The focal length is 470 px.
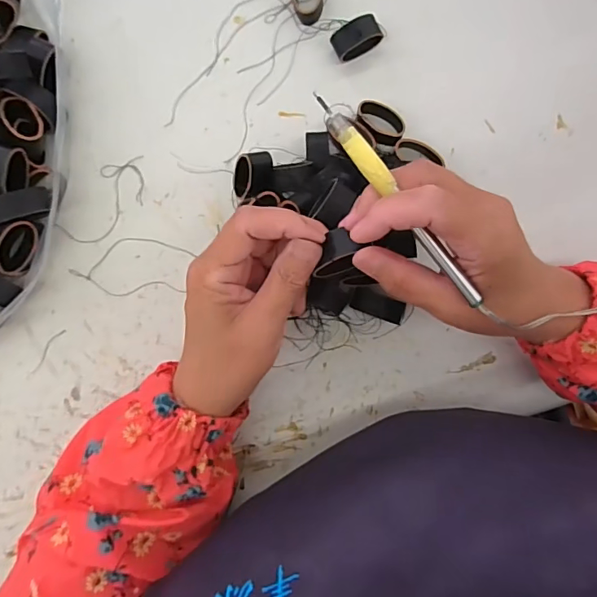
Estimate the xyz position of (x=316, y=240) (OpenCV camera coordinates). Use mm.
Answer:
(13, -33, 260)

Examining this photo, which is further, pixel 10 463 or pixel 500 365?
pixel 10 463

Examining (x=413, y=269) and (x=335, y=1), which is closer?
(x=413, y=269)

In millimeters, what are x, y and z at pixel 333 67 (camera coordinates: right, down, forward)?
(30, -180, 348)

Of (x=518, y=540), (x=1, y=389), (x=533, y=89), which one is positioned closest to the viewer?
(x=518, y=540)

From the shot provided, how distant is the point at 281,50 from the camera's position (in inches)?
13.94

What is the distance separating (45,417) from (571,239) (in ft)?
1.38

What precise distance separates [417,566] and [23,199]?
13.26 inches

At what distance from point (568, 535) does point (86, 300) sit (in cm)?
34.3

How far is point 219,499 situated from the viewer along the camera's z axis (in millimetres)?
317

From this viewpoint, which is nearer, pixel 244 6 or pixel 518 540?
pixel 518 540

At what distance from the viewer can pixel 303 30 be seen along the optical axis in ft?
1.14

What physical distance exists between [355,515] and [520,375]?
0.572ft

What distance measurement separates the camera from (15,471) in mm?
384

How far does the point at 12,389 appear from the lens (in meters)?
0.38

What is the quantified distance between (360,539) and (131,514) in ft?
0.45

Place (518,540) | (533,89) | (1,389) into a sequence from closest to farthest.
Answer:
(518,540) → (533,89) → (1,389)

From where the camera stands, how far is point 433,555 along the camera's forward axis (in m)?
0.22

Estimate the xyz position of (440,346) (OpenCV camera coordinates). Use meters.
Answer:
(0.113, 0.036, 0.354)

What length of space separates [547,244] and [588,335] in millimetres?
111

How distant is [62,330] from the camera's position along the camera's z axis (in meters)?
0.38

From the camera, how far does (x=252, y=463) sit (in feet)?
1.20

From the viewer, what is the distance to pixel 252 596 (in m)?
0.23
